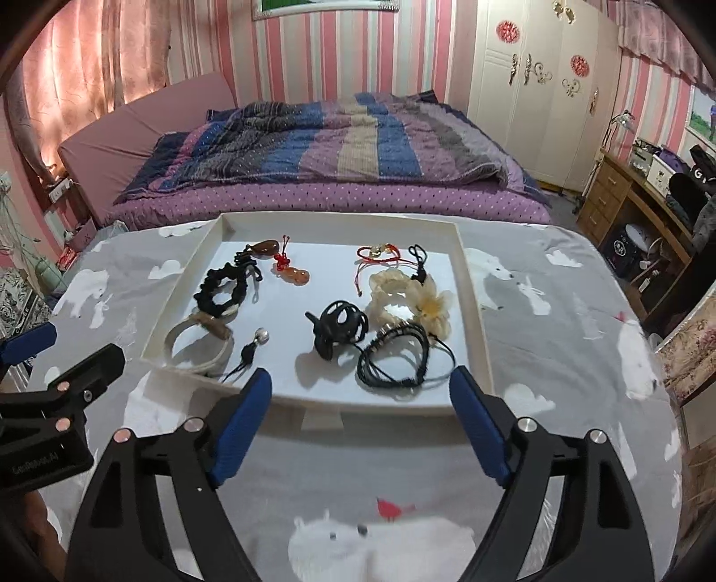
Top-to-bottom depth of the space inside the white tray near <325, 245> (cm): 3.1 cm
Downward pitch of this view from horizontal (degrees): 50°
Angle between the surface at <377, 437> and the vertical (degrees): 90°
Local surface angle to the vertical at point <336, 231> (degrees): 36°
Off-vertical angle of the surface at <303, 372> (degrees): 90°
